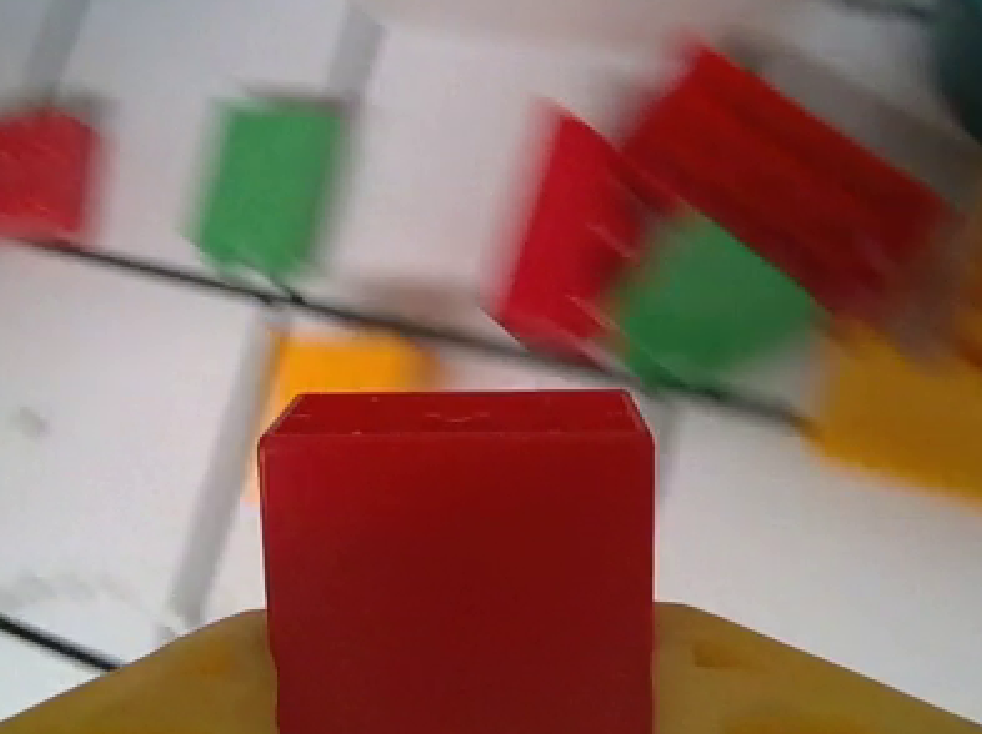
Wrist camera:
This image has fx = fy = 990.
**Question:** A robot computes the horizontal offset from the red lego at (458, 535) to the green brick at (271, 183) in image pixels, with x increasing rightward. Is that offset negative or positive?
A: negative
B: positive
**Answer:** A

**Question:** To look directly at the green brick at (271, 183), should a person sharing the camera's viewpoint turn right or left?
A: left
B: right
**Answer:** A

